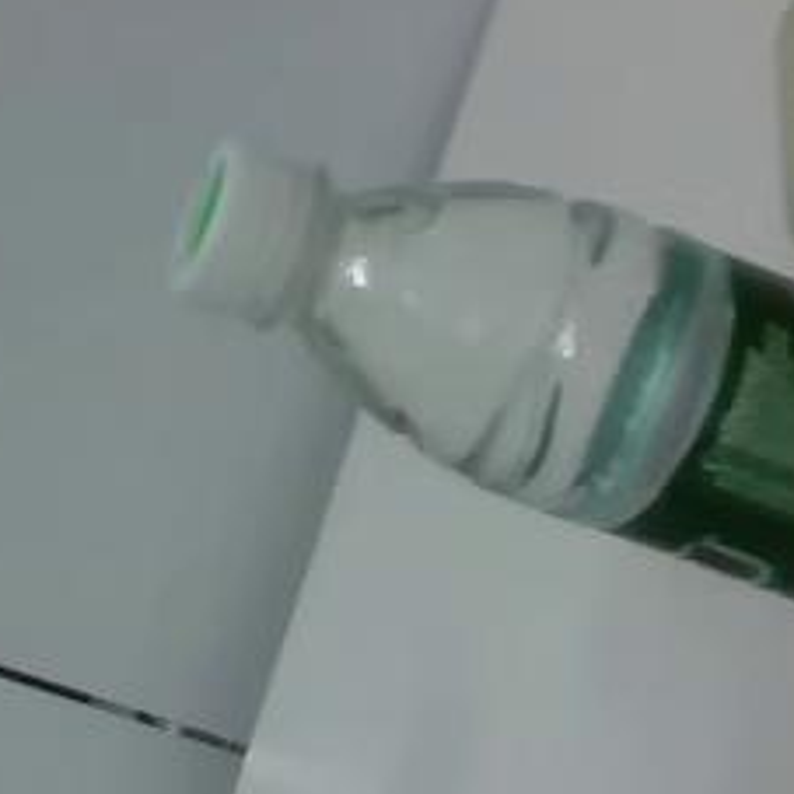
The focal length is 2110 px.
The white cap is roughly 25 mm across.
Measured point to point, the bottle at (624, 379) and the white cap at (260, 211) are 73 mm apart.
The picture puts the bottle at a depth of 387 mm.
